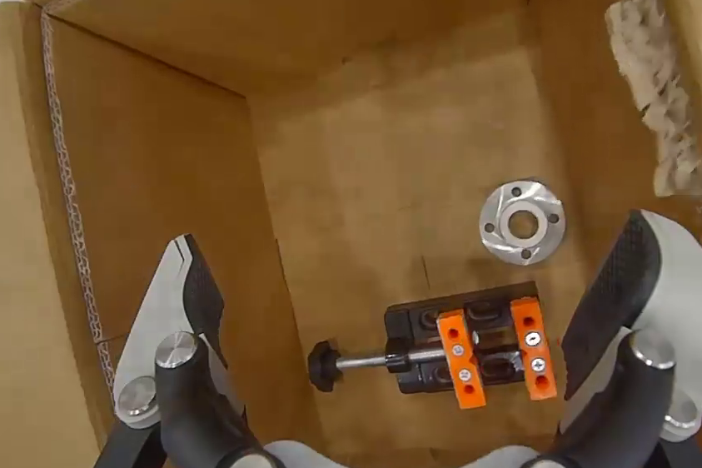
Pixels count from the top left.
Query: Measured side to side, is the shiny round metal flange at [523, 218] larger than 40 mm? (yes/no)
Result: yes
